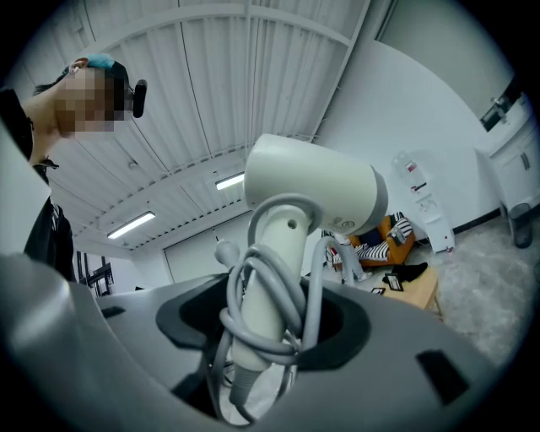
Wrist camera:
Of the surface at x=378, y=251 and the surface at x=167, y=244, the camera is closer to the surface at x=378, y=251.
The estimated depth of the surface at x=324, y=143 from the camera is 2.1 metres.
From the surface at x=199, y=170 to the surface at x=337, y=121 it is 2.4 metres.
Measured point to point, the surface at x=229, y=141 and the surface at x=167, y=244 are 3.2 metres apart.
In this image, the depth of the surface at x=216, y=184 is roughly 1.9 metres.
The distance between the camera and the surface at x=199, y=170 comes out to 1.7 metres.
A string stretched from the surface at x=324, y=143 to the surface at x=378, y=251 would measure 2.1 metres.
Relative to the camera, the surface at x=337, y=121 sits at a depth of 1.6 metres.
